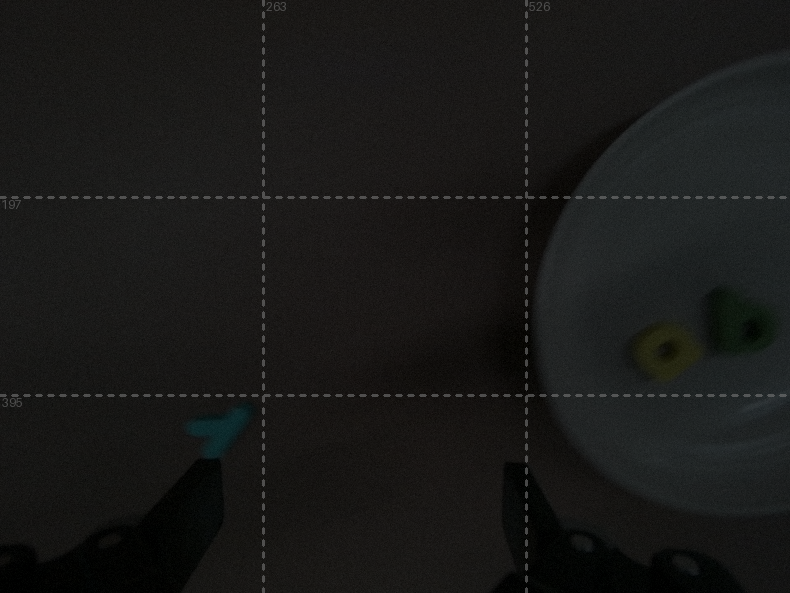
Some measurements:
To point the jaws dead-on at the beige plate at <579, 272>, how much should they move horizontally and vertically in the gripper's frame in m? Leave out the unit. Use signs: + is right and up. 0.093, 0.065
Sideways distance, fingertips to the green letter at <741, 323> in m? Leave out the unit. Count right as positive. 0.166
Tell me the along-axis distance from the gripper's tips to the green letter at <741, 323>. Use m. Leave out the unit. 0.053
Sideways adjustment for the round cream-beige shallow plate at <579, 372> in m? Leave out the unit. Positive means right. 0.096
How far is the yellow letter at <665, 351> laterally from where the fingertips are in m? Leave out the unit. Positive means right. 0.137
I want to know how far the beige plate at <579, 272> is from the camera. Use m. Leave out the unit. 0.214
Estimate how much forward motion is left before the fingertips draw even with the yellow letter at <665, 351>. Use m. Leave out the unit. 0.062
